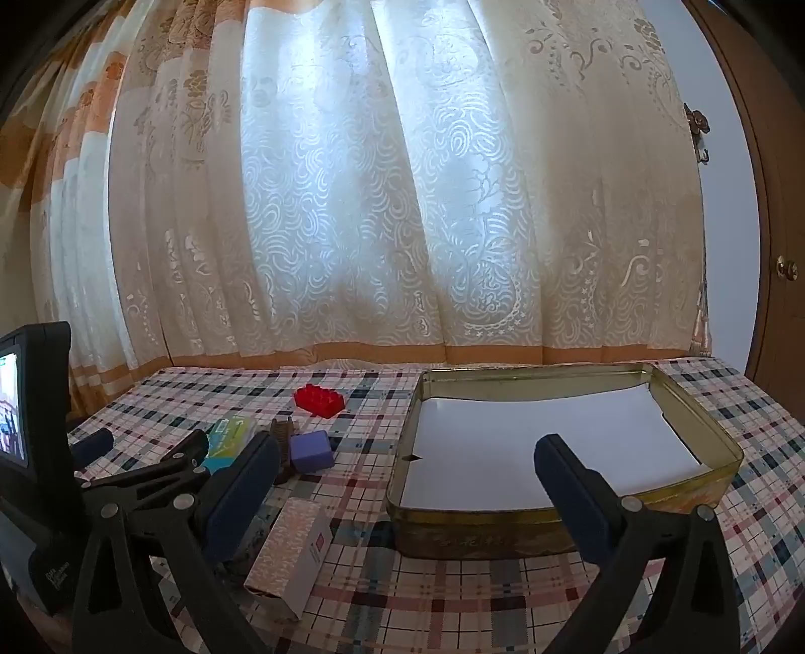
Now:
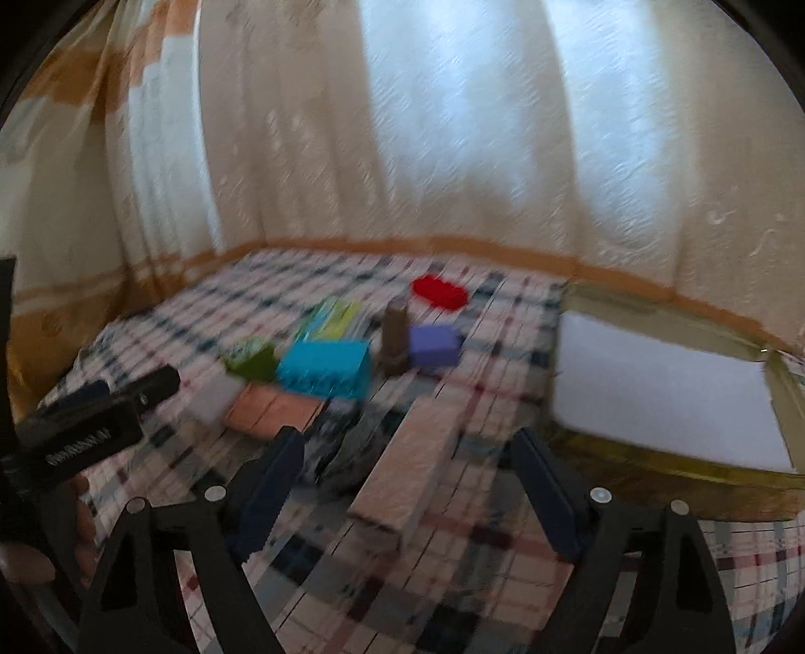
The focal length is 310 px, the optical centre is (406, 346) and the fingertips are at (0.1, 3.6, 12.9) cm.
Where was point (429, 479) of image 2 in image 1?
[298, 559]
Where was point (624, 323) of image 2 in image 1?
[487, 394]
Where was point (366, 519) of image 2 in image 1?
[256, 590]
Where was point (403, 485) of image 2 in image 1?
[280, 565]
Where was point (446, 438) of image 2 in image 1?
[311, 528]
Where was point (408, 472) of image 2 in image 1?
[283, 555]
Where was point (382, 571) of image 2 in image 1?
[288, 632]
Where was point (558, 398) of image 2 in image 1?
[407, 482]
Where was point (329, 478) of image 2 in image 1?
[234, 566]
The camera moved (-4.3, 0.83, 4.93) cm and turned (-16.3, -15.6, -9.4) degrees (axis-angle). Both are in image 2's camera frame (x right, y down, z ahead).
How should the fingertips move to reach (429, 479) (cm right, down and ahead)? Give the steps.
In image 1: (298, 559)
Lens distortion: too large to triangulate
Depth by eye ≈ 12.7 cm
Right of the camera ≈ 1.0 cm
Down from the camera ≈ 5.8 cm
Offset = (right, down, depth) - fingertips = (1.0, 5.8, 12.7) - (0.1, 3.6, 12.9) = (0.9, 2.2, -0.2) cm
Between the fingers? no
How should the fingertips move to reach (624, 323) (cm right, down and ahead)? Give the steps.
In image 1: (487, 394)
Lens distortion: too large to triangulate
Depth by eye ≈ 25.5 cm
Right of the camera ≈ 21.9 cm
Down from the camera ≈ -2.4 cm
Offset = (right, down, depth) - fingertips = (21.9, -2.4, 25.5) - (0.1, 3.6, 12.9) = (21.8, -6.0, 12.6) cm
Between the fingers? no
